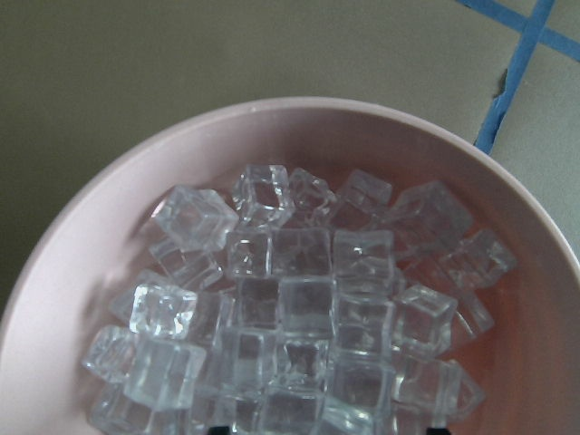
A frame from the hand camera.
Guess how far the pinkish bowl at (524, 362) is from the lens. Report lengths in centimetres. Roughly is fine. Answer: 17 centimetres.
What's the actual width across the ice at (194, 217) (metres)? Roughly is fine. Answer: 0.03 metres.
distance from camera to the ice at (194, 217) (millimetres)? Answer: 173 millimetres.
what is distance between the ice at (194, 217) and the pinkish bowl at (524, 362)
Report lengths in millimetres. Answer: 148 millimetres.
